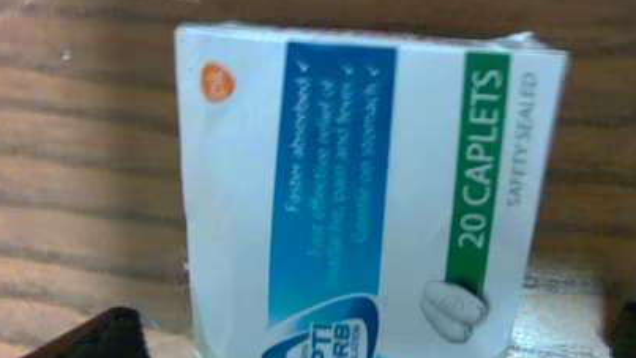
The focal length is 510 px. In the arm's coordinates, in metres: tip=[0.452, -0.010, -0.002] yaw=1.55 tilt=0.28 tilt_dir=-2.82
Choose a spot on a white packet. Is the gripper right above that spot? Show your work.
White packet: pixel (365, 136)
Going straight down, the gripper lands at: (361, 332)
Offset right in the image ≈ 0.002 m
Offset up in the image ≈ 0.040 m
Image right, in the arm's axes = (cos(yaw), sin(yaw)) = (cos(1.55), sin(1.55)) = (0.021, 1.000)
Image up, in the arm's axes = (-sin(yaw), cos(yaw)) = (-1.000, 0.021)
Move = offset right * image right + offset up * image up = 0.002 * (0.021, 1.000) + 0.040 * (-1.000, 0.021) = (-0.040, 0.003) m
Target = tip + move = (0.452, -0.010) + (-0.040, 0.003) = (0.412, -0.007) m
Length of the move = sqrt((-0.040)^2 + 0.003^2) = 0.040 m
Lined up (within 0.02 m)? 0.040 >= 0.02, so no
